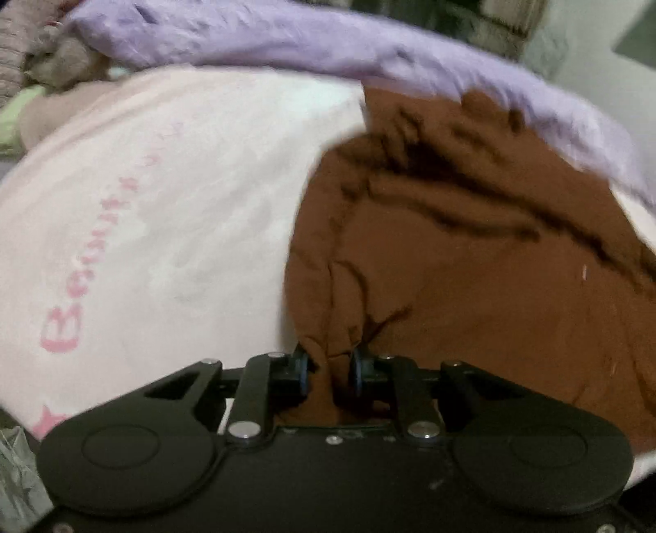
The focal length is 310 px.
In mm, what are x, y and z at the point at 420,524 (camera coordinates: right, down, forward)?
(12, 40, 34)

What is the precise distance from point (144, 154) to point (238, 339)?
24.2cm

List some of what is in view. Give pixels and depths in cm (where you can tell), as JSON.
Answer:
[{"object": "large brown garment", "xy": [471, 263]}, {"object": "pink blanket", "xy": [171, 196], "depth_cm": 22.8}, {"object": "lilac quilt", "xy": [328, 45], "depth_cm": 48.6}]

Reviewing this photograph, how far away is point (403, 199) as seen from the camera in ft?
0.757

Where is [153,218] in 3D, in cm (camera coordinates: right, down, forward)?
(-15.0, -3.9, 20.9)

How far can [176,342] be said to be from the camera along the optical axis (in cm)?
15.5

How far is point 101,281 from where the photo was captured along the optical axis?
6.44 inches

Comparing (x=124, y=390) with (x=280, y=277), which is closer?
(x=124, y=390)

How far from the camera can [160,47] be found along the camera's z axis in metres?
0.444

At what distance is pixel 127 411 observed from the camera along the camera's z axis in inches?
2.16

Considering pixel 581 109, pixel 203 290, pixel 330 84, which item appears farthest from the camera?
pixel 581 109

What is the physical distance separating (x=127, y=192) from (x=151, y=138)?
10.8 cm

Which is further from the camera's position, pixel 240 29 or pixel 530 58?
pixel 530 58

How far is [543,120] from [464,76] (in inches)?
8.07

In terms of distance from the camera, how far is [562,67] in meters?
1.540

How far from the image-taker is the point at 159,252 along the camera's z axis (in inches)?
7.48

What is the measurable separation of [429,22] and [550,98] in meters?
3.033

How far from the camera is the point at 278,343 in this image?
0.167 metres
